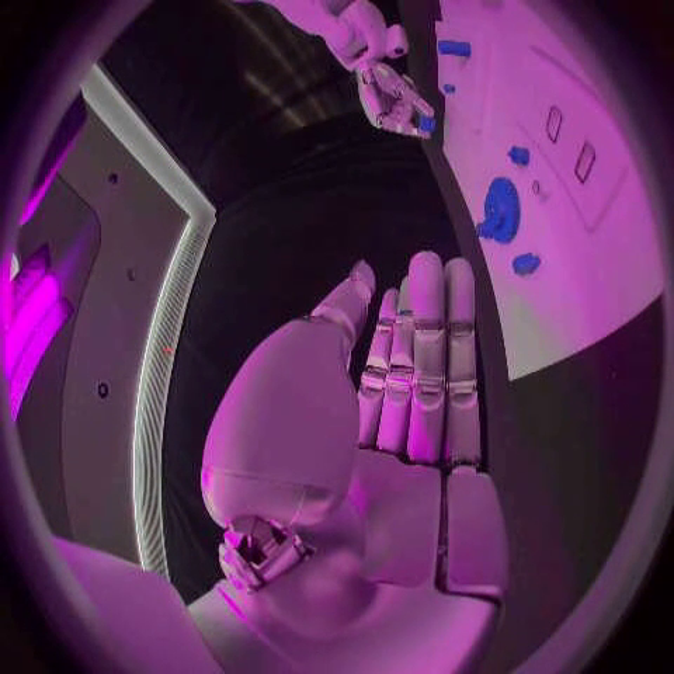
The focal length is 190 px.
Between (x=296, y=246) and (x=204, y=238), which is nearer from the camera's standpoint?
(x=296, y=246)

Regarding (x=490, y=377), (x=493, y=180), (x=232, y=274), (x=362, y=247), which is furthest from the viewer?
(x=232, y=274)

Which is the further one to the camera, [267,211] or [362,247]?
[267,211]

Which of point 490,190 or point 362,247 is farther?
point 362,247

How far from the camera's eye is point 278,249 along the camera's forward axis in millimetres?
989

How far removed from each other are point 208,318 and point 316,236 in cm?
85.1

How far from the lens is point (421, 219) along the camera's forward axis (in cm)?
70.6

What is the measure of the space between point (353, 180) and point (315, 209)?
25.1 cm

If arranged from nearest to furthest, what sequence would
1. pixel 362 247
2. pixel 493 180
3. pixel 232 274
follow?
pixel 493 180, pixel 362 247, pixel 232 274

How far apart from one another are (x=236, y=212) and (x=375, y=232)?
1.272 meters

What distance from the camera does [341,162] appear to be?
100.4cm

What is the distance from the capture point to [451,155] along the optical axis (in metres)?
0.255

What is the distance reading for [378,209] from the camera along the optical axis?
0.807 m

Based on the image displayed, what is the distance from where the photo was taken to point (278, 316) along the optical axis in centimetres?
86.4

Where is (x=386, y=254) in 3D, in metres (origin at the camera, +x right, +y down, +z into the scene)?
(0.185, -0.271, 0.734)

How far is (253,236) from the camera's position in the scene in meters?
1.129

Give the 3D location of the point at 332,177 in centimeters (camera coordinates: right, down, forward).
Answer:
(-5.4, -77.0, 99.1)

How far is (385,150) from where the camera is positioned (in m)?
0.908

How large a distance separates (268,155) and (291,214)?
599 mm

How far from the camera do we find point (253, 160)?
1180 mm

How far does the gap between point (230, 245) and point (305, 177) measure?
0.669 m

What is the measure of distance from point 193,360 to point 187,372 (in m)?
0.098

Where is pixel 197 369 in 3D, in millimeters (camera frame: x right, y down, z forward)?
(-936, 164, 1035)
